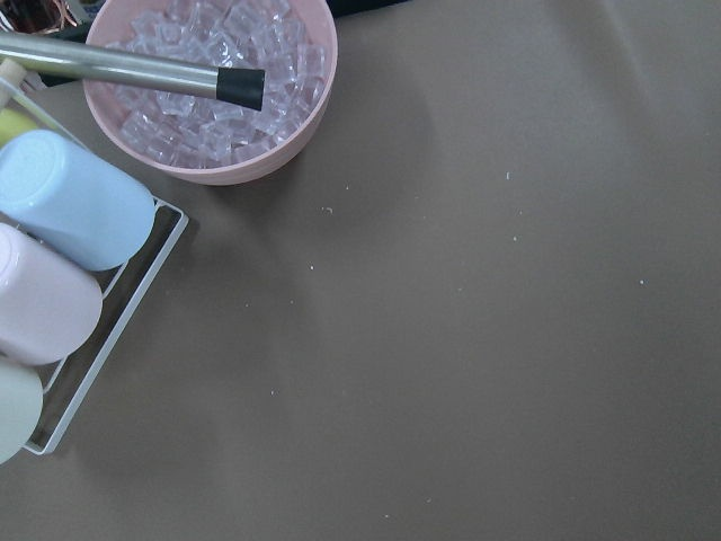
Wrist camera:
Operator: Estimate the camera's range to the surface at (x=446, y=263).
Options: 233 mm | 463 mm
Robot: 463 mm
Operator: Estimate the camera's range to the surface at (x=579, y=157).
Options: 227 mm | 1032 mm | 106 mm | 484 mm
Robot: 484 mm
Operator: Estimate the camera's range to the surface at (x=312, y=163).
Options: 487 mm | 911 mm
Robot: 487 mm
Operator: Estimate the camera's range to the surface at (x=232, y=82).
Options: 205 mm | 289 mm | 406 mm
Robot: 406 mm
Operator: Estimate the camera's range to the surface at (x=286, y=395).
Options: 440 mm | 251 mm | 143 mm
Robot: 440 mm
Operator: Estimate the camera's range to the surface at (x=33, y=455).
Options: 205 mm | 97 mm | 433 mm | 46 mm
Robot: 433 mm
